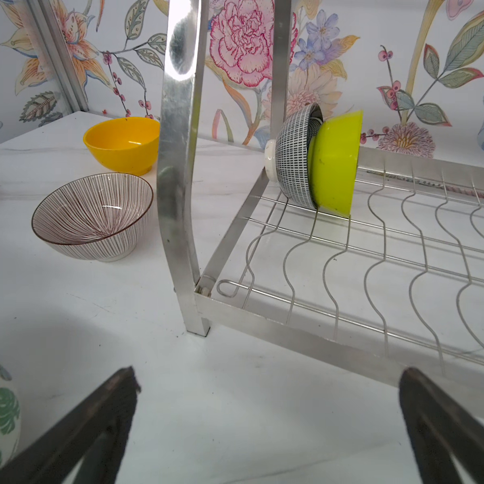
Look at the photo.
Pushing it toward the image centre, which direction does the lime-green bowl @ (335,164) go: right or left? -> left
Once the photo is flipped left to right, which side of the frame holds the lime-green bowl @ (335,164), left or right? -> left
